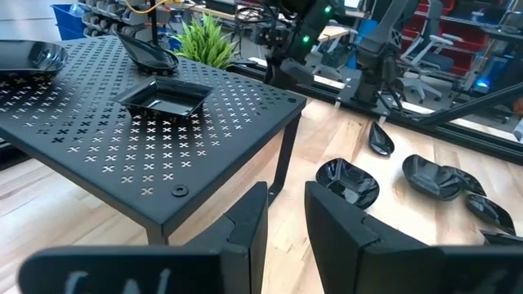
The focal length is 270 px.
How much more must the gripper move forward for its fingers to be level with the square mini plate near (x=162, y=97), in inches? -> The square mini plate near (x=162, y=97): 5.7 in.
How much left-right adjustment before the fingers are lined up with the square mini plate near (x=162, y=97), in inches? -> Roughly 4.0 in left.
